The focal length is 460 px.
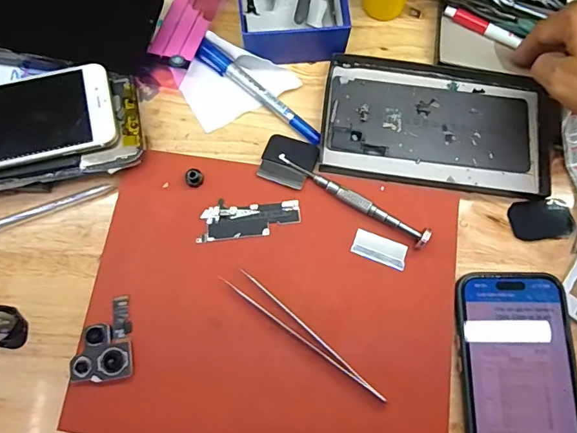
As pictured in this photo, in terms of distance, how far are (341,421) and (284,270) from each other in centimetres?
10.4

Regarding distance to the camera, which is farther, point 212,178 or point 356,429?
point 212,178

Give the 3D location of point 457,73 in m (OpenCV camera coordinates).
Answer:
(0.141, -0.119, 0.374)

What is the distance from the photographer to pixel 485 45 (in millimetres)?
381

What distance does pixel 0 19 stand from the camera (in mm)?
417

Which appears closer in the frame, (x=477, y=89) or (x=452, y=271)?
(x=452, y=271)

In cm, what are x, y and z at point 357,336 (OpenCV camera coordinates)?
(4.8, 8.2, 31.2)

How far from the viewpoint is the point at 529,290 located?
1.046 ft

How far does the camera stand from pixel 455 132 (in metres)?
0.356

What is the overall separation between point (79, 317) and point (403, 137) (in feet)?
0.884

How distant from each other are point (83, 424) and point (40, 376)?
0.044 meters

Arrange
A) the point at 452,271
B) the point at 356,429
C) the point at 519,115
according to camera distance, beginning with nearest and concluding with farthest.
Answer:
the point at 356,429 < the point at 452,271 < the point at 519,115

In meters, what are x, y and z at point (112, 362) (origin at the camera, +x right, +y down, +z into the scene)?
(-0.111, 0.092, 0.294)

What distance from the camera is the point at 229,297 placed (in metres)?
0.314

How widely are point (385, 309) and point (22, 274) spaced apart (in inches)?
9.98

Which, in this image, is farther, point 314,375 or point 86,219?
point 86,219

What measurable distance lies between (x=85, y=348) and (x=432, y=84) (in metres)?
0.322

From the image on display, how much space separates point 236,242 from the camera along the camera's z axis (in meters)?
0.327

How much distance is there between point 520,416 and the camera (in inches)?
11.72

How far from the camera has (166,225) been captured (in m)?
0.327

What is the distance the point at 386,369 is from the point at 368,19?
28.2 centimetres

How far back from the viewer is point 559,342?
0.308 m

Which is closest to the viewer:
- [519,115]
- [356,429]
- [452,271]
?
[356,429]
